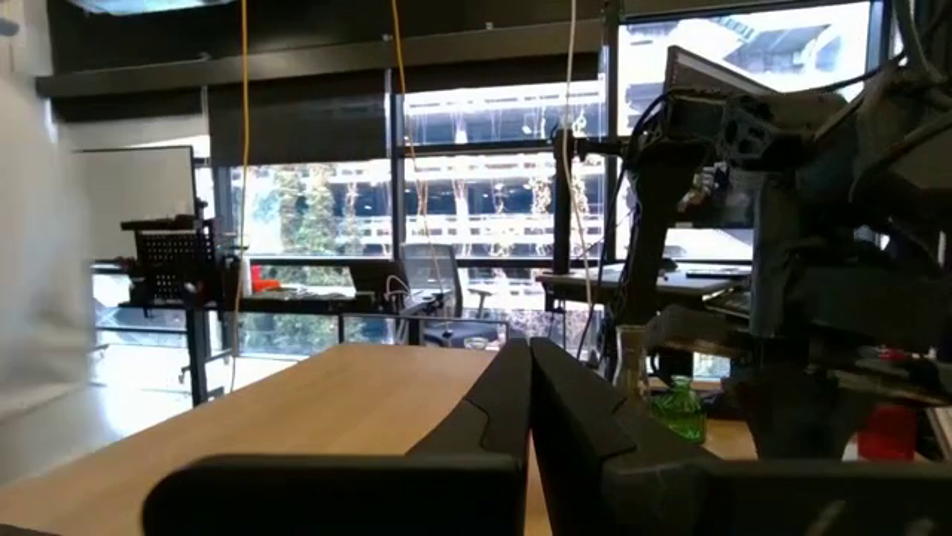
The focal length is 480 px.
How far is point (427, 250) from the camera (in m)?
3.226
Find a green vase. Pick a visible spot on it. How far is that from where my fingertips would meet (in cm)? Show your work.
Where the fingertips would meet: at (525, 357), depth ~ 11.0 cm
Green vase: at (676, 407), depth ~ 61.8 cm
Forward = object depth - fingertip depth = 61.8 - 11.0 = 50.8 cm
Right of the fingertips ~ 24.2 cm
Down from the fingertips ~ 15.3 cm
Distance = sqrt(forward**2 + right**2 + down**2) = sqrt(50.8**2 + 24.2**2 + 15.3**2) = 58.3 cm
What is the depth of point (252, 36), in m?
3.365
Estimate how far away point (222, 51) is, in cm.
336.7
